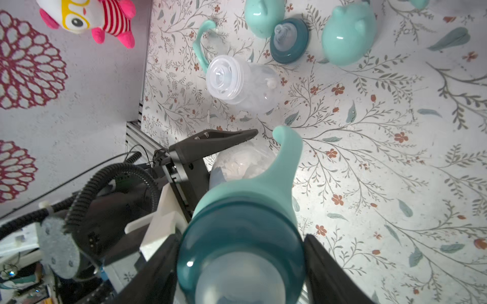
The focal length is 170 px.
- The handle at [208, 24] - right of the hand or not? (yes/no)
- No.
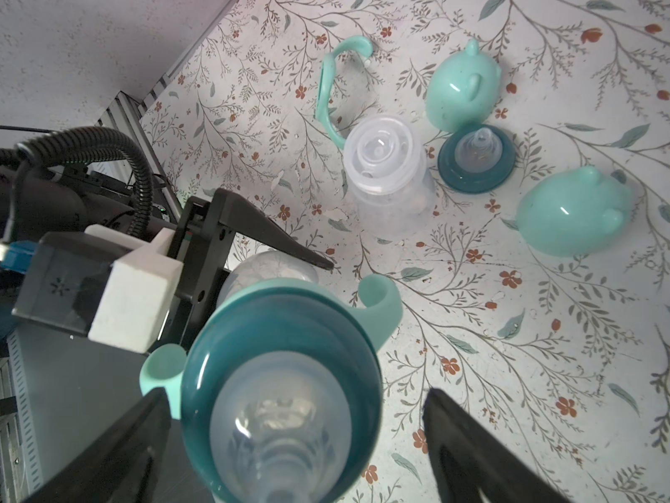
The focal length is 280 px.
- The handle at [360, 44] - right of the hand or not? (yes/no)
- Yes.
